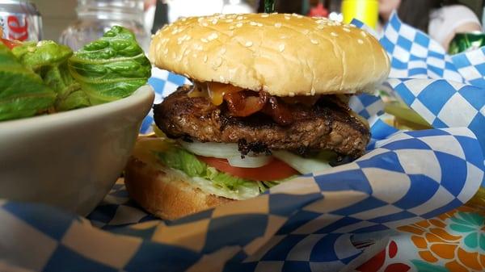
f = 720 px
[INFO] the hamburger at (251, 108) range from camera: 33.1 centimeters
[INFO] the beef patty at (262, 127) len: 10.2 centimeters
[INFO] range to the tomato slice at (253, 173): 34.9 centimeters
